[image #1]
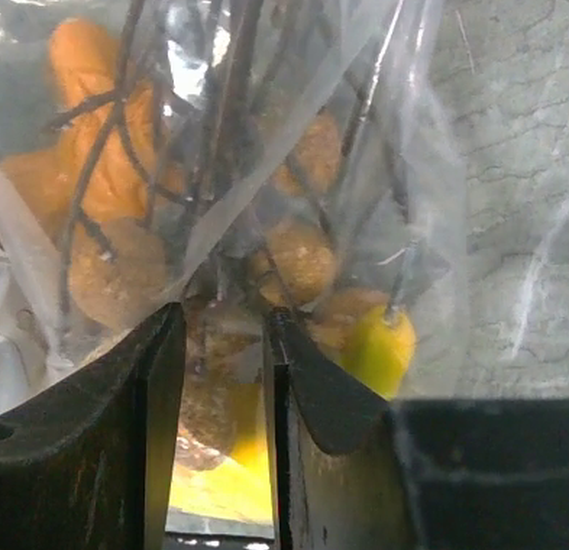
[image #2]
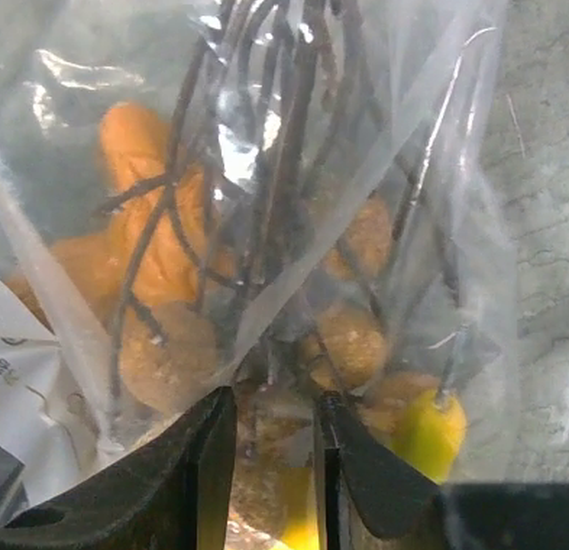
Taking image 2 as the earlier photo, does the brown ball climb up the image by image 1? yes
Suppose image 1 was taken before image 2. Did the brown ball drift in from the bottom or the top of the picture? the top
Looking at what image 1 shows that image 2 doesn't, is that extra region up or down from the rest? down
